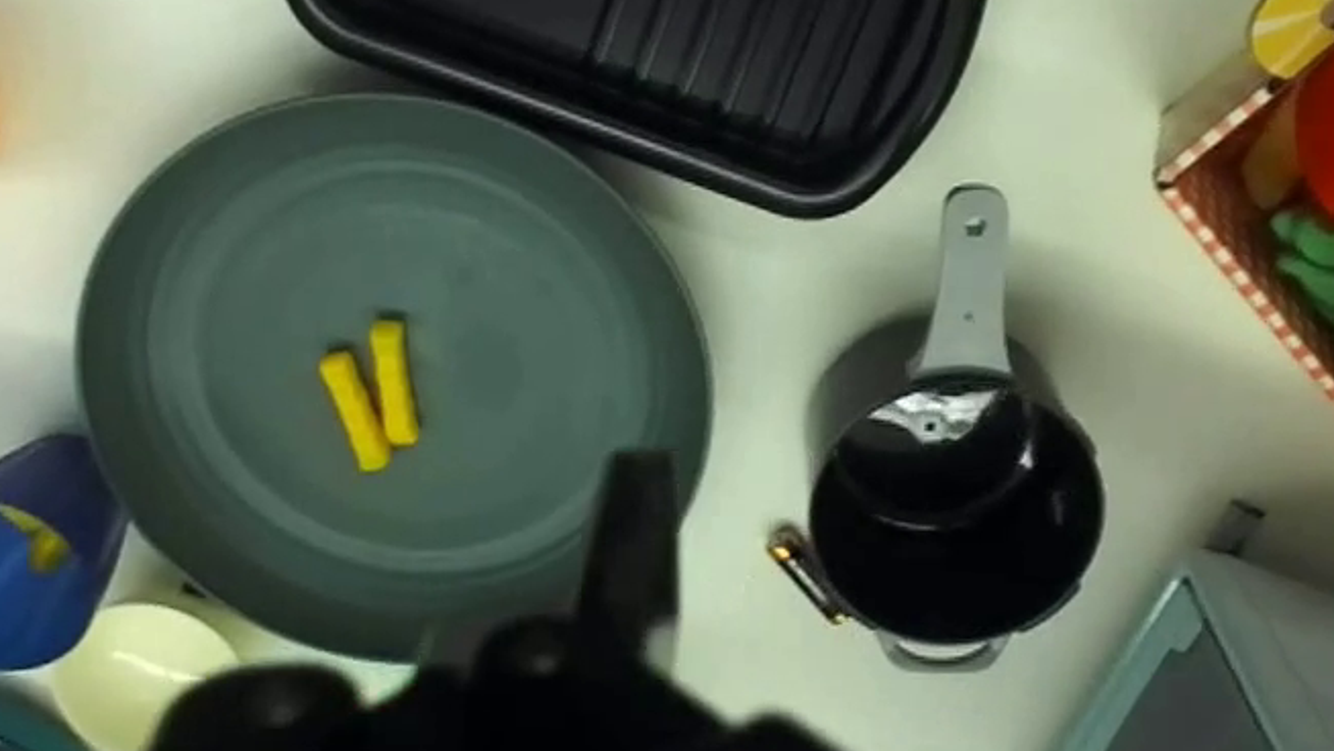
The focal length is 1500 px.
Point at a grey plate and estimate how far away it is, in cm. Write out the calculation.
Position in the image: (345, 209)
Opposite edges: (165, 554), (601, 181)
Size in the image = √((601 - 165)² + (554 - 181)²) = 574 px
Physical size ≈ 24.2 cm
Depth = focal length · physical size / size in the image = 1500 · 24.2 / 574 = 63.2 cm
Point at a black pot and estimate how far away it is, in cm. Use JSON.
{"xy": [953, 521], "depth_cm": 63.9}
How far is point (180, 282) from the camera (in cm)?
59.5
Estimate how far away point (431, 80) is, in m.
0.561
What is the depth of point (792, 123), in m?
0.582
